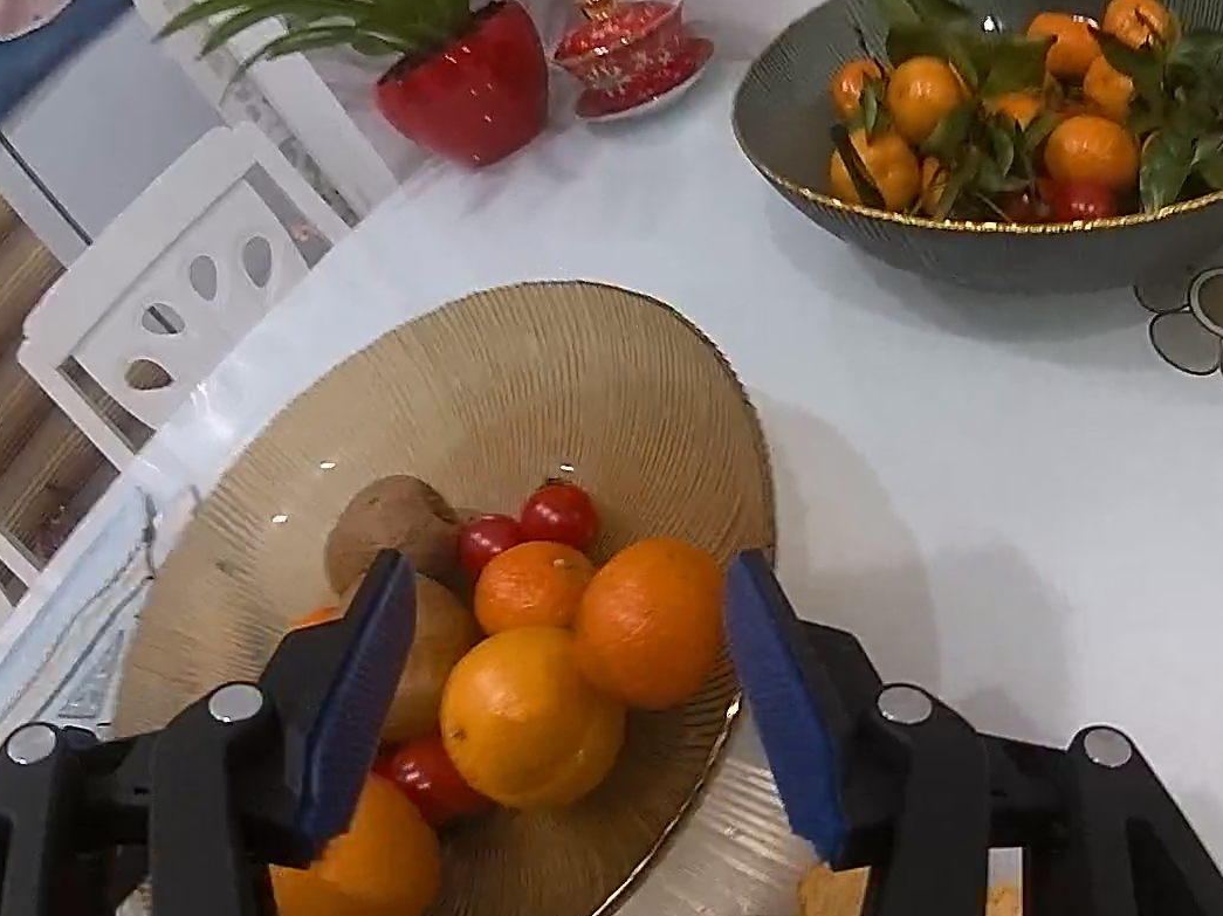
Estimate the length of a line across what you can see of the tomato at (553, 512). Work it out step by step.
True size: about 2.7 cm
Edge pixels: (525, 506), (599, 522)
Size in the image = sqrt((599 - 525)^2 + (522 - 506)^2) = 76 px
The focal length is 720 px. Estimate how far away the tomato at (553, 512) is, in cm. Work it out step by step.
Depth = focal length * true size / size in the image = 720 * 2.7 / 76 = 25.6 cm
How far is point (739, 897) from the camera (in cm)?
15.9
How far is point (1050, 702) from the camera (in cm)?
15.1
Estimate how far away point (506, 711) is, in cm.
18.0
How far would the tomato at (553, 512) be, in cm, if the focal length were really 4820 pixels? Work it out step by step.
Depth = focal length * true size / size in the image = 4820 * 2.7 / 76 = 171.2 cm
